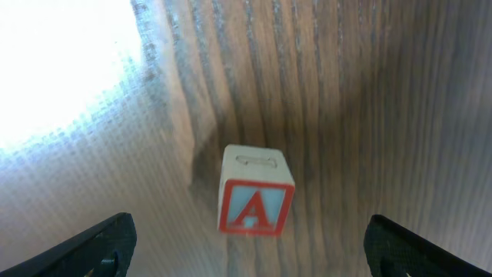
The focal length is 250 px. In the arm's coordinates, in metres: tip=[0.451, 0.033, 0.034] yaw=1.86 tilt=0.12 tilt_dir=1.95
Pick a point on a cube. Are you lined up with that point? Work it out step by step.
Cube: pixel (257, 188)
Spot straight below the gripper: (242, 204)
Error right in the image ~ 0.006 m
Error up in the image ~ 0.007 m
Image right, in the arm's axes = (cos(yaw), sin(yaw)) = (cos(1.86), sin(1.86)) = (-0.285, 0.958)
Image up, in the arm's axes = (-sin(yaw), cos(yaw)) = (-0.958, -0.285)
Move = error right * image right + error up * image up = 0.006 * (-0.285, 0.958) + 0.007 * (-0.958, -0.285) = (-0.008, 0.004) m
Target = tip + move = (0.451, 0.033) + (-0.008, 0.004) = (0.443, 0.037) m
Distance to move = sqrt((-0.008)**2 + 0.004**2) = 0.009 m
Lined up (within 0.02 m)? 0.009 < 0.02, so yes
